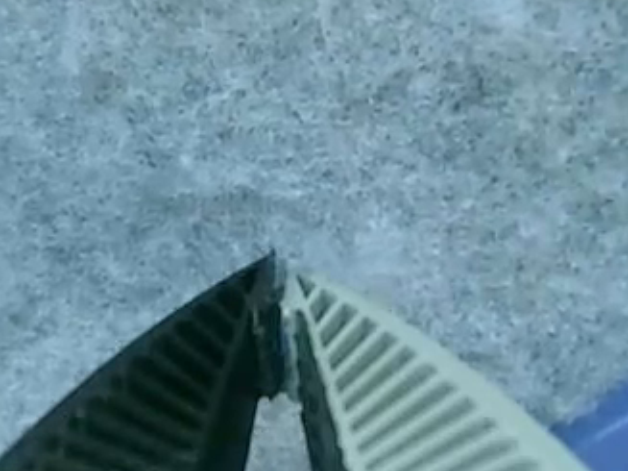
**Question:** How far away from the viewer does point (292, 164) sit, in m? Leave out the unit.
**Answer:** 0.139

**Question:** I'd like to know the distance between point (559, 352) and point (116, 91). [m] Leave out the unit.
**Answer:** 0.084

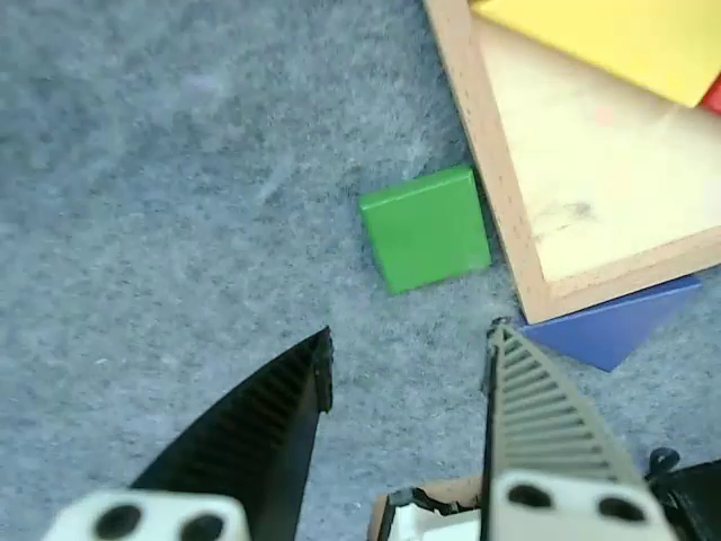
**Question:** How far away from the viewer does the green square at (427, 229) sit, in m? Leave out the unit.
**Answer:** 0.156

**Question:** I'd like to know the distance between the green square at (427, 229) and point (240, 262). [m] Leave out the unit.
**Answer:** 0.062

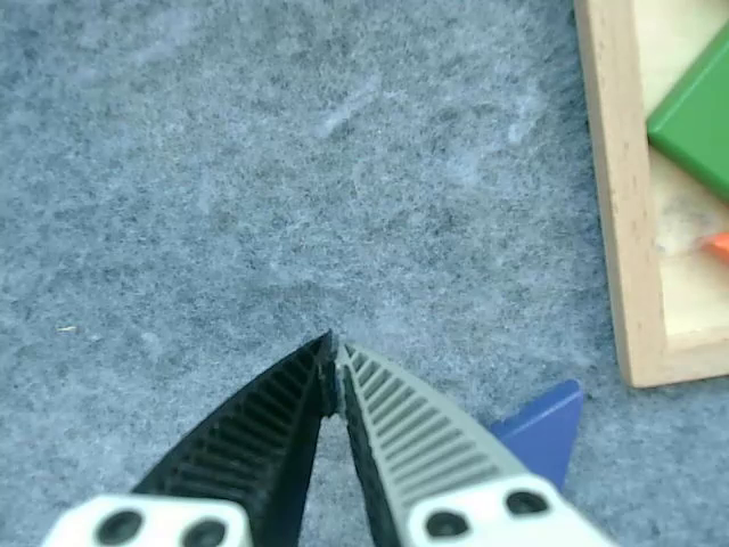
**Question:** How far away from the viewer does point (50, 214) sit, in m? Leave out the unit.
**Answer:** 0.142

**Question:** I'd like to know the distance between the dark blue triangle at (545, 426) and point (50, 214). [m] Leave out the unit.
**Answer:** 0.145

